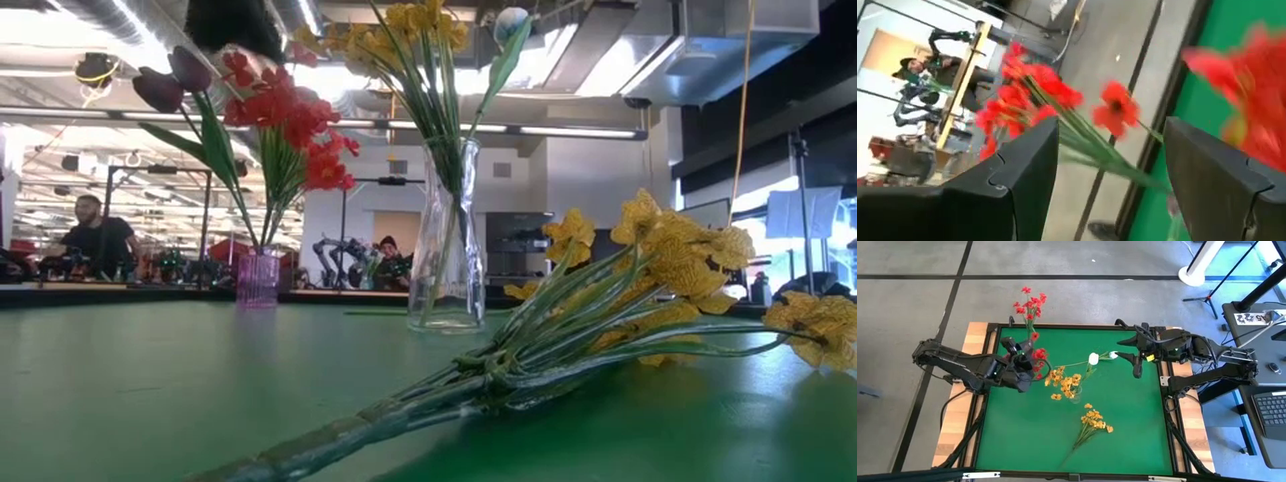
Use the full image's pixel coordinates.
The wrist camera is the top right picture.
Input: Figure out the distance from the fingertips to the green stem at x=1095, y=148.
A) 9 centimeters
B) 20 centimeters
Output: B) 20 centimeters
